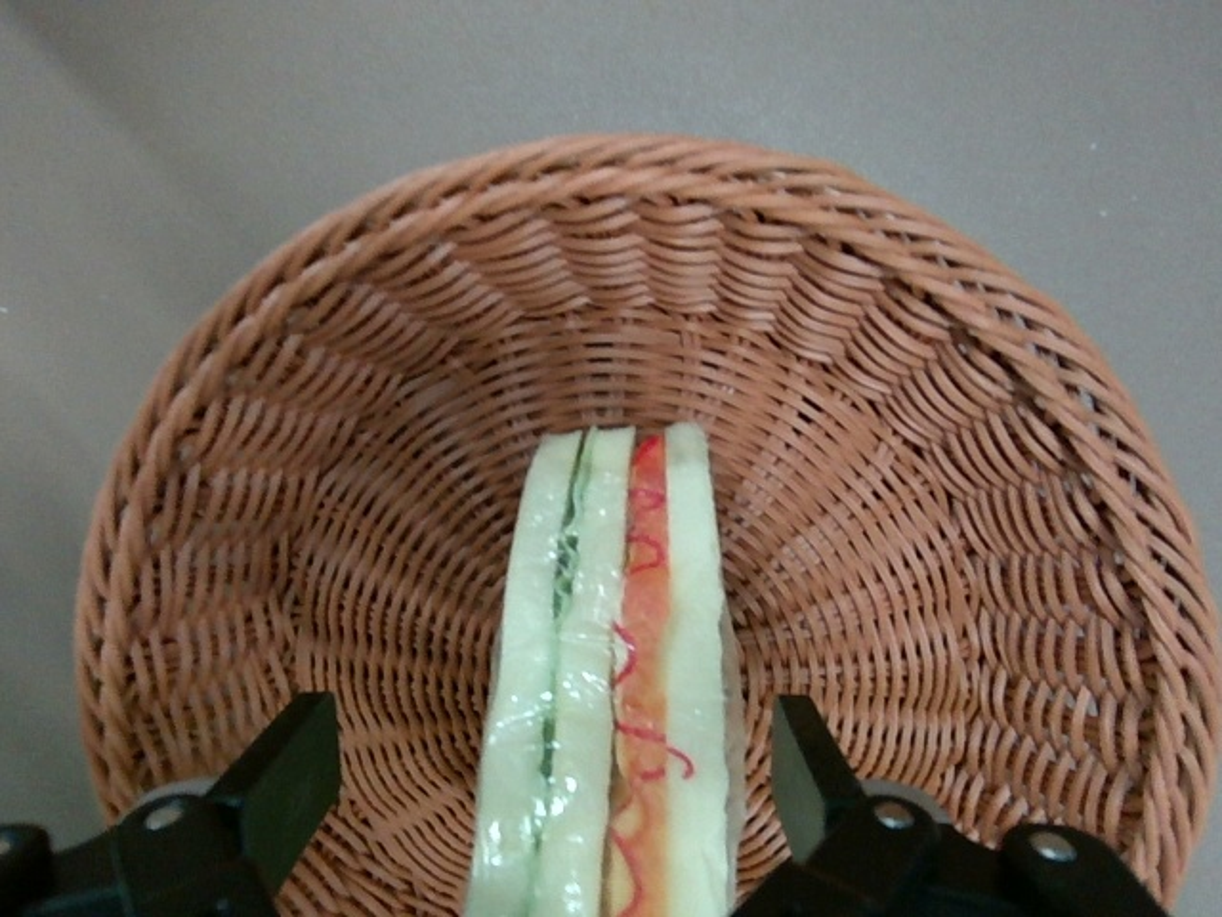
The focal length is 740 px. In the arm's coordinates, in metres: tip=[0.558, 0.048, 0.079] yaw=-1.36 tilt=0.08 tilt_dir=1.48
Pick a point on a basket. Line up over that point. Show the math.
Basket: pixel (961, 543)
Spot straight below the gripper: (561, 705)
Offset right in the image ≈ 0.110 m
Offset up in the image ≈ 0.020 m
Image right, in the arm's axes = (cos(yaw), sin(yaw)) = (cos(-1.36), sin(-1.36)) = (0.209, -0.978)
Image up, in the arm's axes = (-sin(yaw), cos(yaw)) = (0.978, 0.209)
Move = offset right × image right + offset up × image up = 0.110 × (0.209, -0.978) + 0.020 × (0.978, 0.209) = (0.043, -0.103) m
Target = tip + move = (0.558, 0.048) + (0.043, -0.103) = (0.601, -0.055) m
Distance to move = √(0.043² + (-0.103)²) = 0.112 m
Already lined up (within 0.02 m)? 0.112 ≥ 0.02, so no
